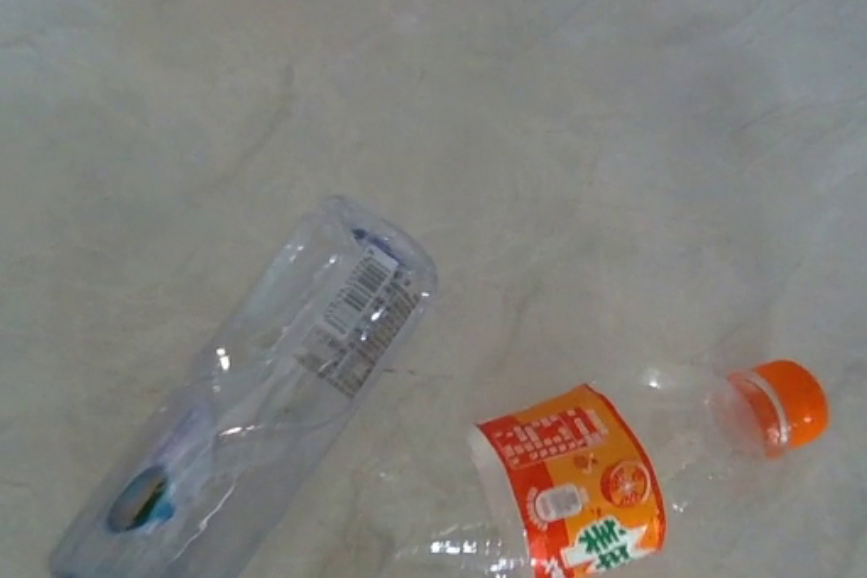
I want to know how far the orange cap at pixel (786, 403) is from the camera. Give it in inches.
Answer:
8.4 in
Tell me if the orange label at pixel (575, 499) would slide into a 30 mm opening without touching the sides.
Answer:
nope
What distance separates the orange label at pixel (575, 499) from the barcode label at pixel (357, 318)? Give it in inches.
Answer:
3.3 in
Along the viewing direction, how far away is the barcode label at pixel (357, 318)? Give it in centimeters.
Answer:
20.9 cm
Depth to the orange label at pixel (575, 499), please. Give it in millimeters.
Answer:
190 mm
